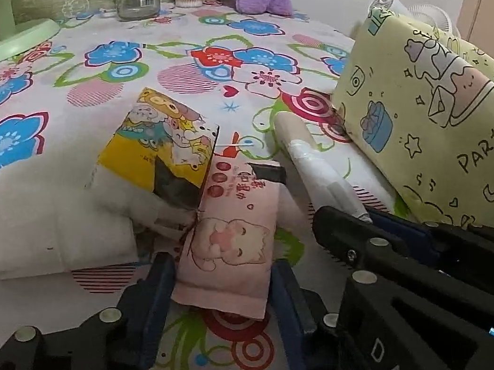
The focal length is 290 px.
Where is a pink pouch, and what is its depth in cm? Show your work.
Location: (226, 259)
Endpoints: (194, 227), (273, 242)
Size in the image = √((273 − 194)² + (242 − 227)²) = 80 px
Physical size ≈ 3.6 cm
Distance from the camera = focal length × physical size ÷ size in the image = 290 × 3.6 ÷ 80 = 13.1 cm
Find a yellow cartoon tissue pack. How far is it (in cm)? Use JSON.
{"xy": [152, 167], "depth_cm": 11.9}
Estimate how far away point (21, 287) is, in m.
0.11
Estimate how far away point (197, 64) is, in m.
0.28
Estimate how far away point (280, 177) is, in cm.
15.7
